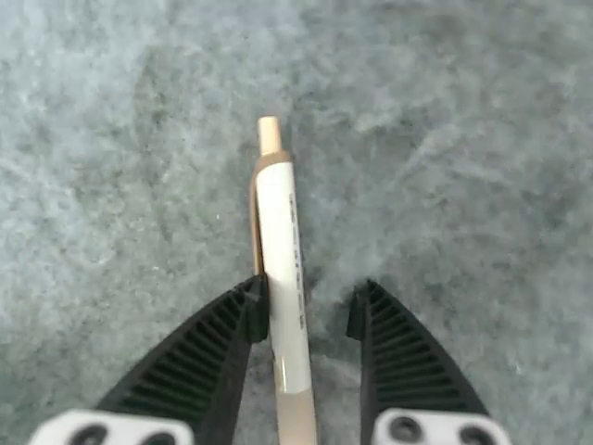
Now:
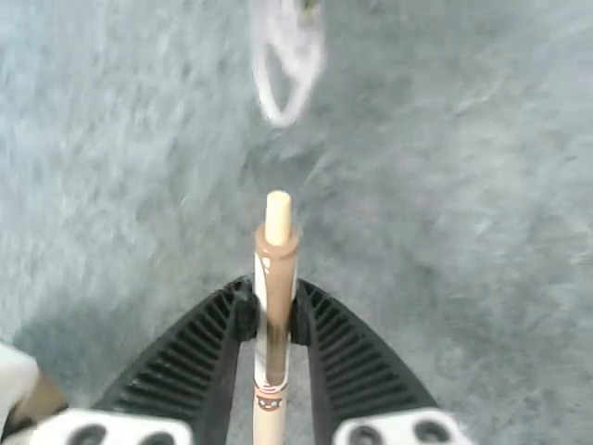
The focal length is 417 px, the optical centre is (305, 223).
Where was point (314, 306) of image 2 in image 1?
on the gripper
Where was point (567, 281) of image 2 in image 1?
out of view
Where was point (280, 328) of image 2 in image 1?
moved
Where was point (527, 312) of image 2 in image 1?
out of view
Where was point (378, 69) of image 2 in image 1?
out of view
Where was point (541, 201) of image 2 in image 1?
out of view
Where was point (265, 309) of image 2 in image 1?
moved
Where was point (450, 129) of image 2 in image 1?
out of view
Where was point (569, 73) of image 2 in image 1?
out of view
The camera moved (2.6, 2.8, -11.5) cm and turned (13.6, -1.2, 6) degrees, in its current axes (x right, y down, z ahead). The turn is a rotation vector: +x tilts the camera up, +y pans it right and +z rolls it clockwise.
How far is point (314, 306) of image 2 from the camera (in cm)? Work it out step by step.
In image 1: it moves with the camera, so can't triangulate
Estimated depth ≈ 12.3 cm
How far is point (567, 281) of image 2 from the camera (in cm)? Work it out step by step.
In image 1: out of view, so can't triangulate
Estimated depth ≈ 22.1 cm
